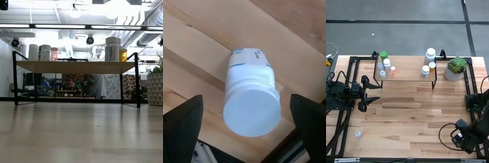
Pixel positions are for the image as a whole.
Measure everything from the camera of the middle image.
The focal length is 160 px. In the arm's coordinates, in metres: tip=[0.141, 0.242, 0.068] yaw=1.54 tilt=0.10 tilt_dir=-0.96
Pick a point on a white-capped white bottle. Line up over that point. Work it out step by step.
White-capped white bottle: pixel (251, 100)
Going straight down, the gripper lands at: (249, 100)
Gap right in the image: about 0.001 m
Gap up in the image: about 0.003 m
Image right, in the arm's axes = (cos(yaw), sin(yaw)) = (cos(1.54), sin(1.54)) = (0.031, 1.000)
Image up, in the arm's axes = (-sin(yaw), cos(yaw)) = (-1.000, 0.031)
Move = gap right * image right + gap up * image up = 0.001 * (0.031, 1.000) + 0.003 * (-1.000, 0.031) = (-0.003, 0.001) m
New position = tip + move = (0.141, 0.242) + (-0.003, 0.001) = (0.138, 0.243) m
Distance to move = sqrt((-0.003)^2 + 0.001^2) = 0.003 m
Lined up already (within 0.02 m)? 0.003 < 0.02, so yes
